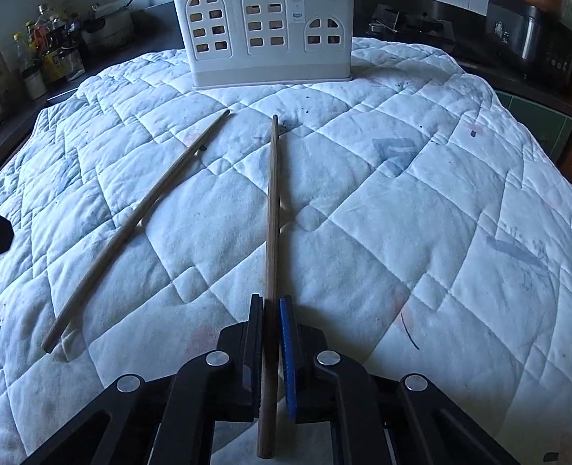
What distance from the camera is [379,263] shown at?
145mm

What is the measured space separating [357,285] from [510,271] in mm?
104

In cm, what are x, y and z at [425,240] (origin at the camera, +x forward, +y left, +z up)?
(15.3, -8.1, -0.4)

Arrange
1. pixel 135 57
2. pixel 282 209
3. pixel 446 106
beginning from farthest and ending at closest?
pixel 135 57 > pixel 446 106 > pixel 282 209

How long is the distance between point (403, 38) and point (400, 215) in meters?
0.66

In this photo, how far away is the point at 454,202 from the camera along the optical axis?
0.17 m

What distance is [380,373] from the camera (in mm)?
109

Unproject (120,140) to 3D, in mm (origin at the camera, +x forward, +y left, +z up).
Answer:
(239, 163, 92)

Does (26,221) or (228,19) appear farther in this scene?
(228,19)

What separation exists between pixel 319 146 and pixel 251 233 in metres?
0.10

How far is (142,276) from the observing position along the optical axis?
0.14 m

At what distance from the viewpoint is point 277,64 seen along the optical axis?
0.912ft

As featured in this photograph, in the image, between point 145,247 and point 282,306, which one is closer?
point 282,306

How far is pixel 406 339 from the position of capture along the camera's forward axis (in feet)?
0.39

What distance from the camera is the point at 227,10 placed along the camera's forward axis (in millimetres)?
225

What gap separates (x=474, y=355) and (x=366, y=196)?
115mm

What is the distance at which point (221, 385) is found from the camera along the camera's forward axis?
0.07 m

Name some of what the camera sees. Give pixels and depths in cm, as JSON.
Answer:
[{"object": "utensil holder", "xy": [264, 23], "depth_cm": 23.8}]
